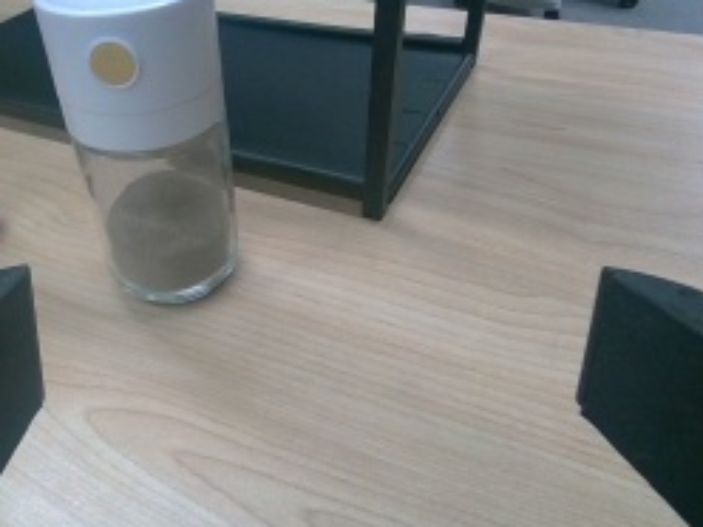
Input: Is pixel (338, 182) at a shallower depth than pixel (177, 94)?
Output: No.
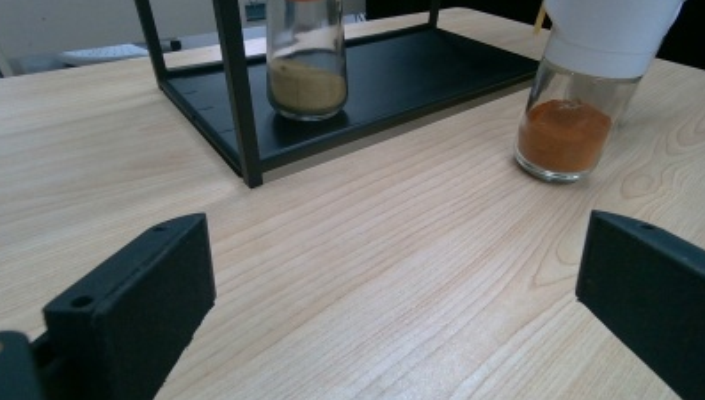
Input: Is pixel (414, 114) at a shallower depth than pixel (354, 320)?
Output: No.
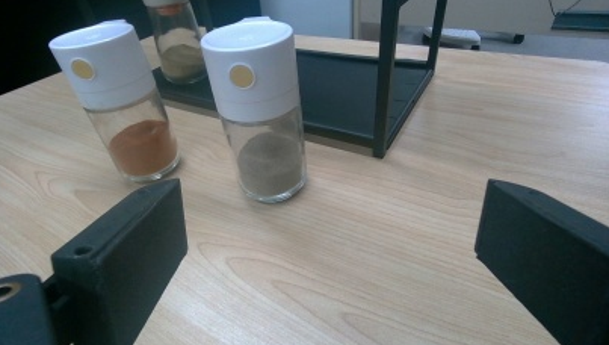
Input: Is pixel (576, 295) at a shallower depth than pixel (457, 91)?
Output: Yes.
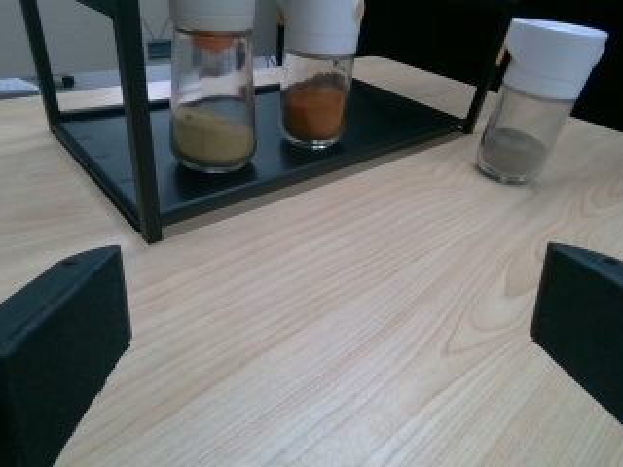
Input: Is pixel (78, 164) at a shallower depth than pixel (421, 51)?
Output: Yes.
